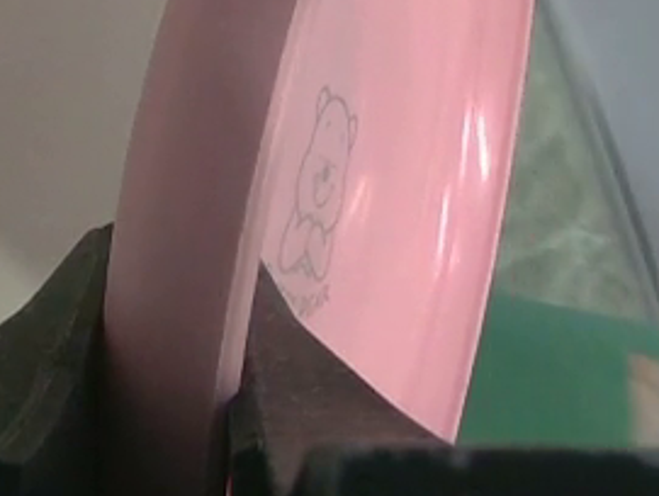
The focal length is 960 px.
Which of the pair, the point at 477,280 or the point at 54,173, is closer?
the point at 477,280

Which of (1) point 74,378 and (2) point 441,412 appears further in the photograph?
(2) point 441,412

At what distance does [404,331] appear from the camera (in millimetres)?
255

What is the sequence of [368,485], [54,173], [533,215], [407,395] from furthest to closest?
[533,215], [54,173], [407,395], [368,485]

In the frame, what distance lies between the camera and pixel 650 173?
2.023 feet

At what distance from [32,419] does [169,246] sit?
2.3 cm

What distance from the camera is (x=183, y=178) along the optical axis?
92mm

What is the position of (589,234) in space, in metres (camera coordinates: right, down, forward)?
(0.153, -0.009, 0.588)

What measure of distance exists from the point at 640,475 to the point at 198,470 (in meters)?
0.06

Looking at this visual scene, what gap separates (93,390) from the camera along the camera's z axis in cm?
9.5

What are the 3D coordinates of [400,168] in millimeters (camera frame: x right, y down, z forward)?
(18, -21, 252)

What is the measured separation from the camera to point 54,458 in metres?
0.07

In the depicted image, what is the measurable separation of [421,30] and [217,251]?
16.6 centimetres

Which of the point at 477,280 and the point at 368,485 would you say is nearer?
the point at 368,485

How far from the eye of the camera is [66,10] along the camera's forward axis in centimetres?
27.8

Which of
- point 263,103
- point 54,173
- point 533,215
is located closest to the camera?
point 263,103

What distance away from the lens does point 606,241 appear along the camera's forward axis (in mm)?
608

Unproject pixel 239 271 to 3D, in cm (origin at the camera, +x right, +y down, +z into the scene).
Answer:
(-0.9, 0.2, 9.1)

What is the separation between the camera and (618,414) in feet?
1.10

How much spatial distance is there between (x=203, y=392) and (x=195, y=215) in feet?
0.06

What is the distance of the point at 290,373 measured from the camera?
0.09 m

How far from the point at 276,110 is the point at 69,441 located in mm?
35

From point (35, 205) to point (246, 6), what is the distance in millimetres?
212
